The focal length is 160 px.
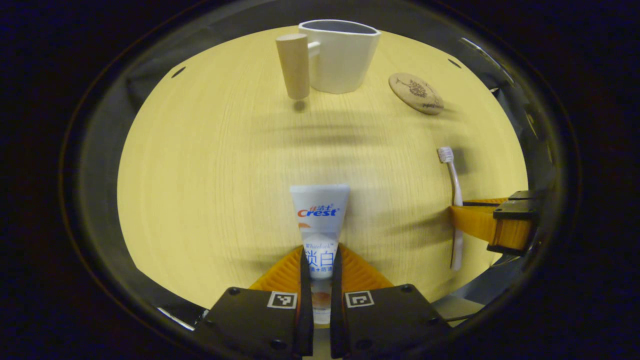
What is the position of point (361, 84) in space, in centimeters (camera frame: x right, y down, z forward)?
(5.3, -14.5, 16.3)

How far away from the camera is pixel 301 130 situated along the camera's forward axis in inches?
6.28

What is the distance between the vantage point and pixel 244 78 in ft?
0.586

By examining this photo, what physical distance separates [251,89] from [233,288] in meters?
0.249

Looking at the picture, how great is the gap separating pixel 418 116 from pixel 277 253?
24.9 cm

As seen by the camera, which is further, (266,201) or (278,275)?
(266,201)

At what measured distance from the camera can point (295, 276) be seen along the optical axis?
0.093m

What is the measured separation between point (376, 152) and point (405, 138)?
4.7 centimetres

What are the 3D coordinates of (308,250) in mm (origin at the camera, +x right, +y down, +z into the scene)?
(-9, 60, 117)

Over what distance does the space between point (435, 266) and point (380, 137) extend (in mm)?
195

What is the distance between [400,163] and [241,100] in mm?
217

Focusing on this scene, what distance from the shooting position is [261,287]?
0.253 ft

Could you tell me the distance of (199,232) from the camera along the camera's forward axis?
0.142 meters

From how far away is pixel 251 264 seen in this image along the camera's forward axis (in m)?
0.138

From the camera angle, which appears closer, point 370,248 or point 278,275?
point 278,275

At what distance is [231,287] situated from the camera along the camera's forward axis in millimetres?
65

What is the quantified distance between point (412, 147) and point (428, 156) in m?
0.025

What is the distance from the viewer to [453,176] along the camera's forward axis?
149mm

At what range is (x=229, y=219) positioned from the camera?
0.476ft

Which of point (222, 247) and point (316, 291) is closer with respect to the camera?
point (316, 291)

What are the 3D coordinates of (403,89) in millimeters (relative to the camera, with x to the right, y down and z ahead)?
(118, -152, 166)
